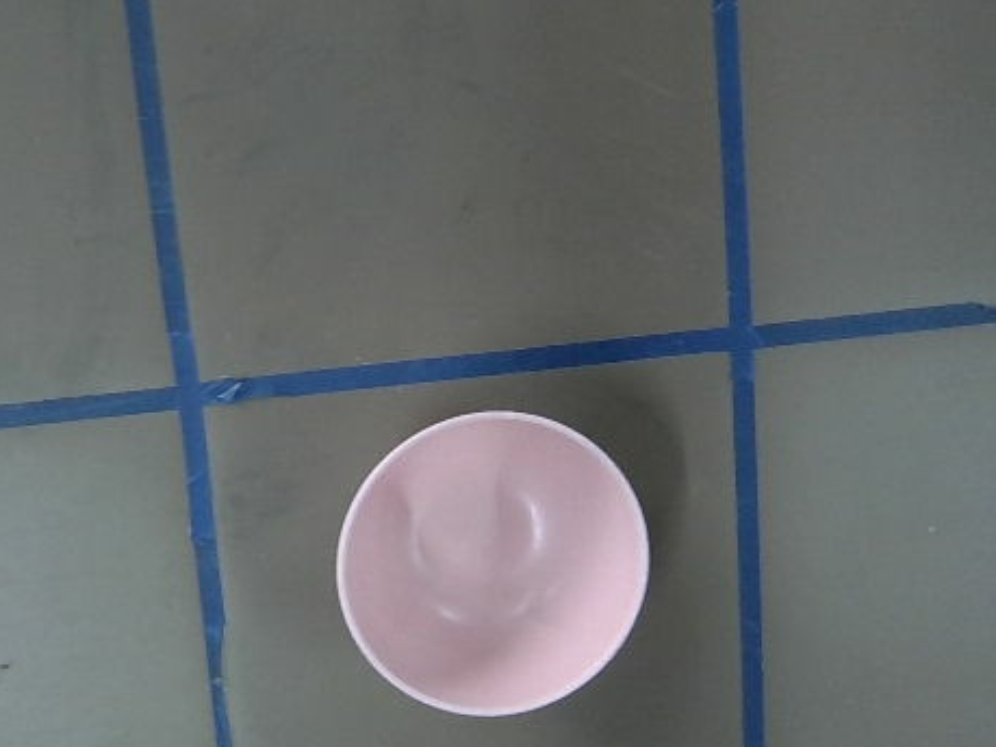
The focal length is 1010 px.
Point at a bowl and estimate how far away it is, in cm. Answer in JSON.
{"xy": [491, 570], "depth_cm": 43.0}
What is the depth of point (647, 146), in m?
0.41
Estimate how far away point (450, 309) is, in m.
0.42
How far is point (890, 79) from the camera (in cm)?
41.0
